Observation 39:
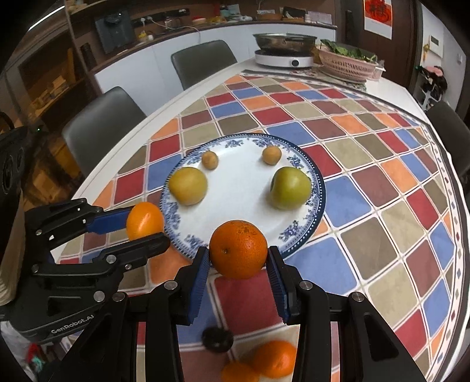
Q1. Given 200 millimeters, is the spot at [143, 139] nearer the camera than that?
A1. no

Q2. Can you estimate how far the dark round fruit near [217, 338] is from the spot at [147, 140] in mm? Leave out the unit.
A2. 399

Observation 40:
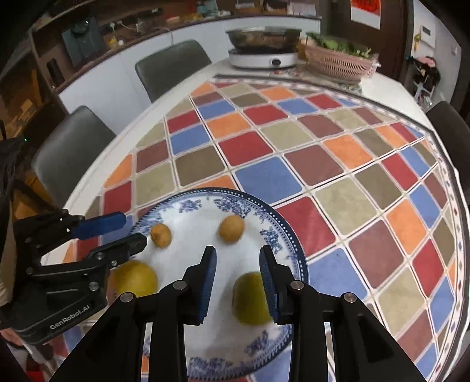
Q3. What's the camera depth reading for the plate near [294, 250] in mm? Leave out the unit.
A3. 168

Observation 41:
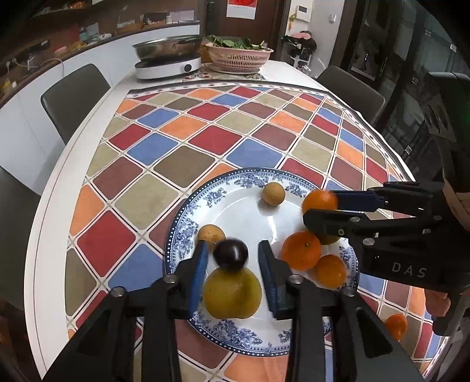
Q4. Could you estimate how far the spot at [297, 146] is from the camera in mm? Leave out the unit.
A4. 301

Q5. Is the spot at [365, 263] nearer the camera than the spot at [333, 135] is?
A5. yes

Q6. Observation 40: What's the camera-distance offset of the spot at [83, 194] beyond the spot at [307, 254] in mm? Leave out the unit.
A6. 107

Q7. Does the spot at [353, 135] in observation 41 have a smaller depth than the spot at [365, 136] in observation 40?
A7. no

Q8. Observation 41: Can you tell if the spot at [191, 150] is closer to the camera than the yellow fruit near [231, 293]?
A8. no

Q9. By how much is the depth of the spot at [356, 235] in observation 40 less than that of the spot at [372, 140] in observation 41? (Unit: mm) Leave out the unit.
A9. 201

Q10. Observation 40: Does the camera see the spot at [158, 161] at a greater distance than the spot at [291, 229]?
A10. yes

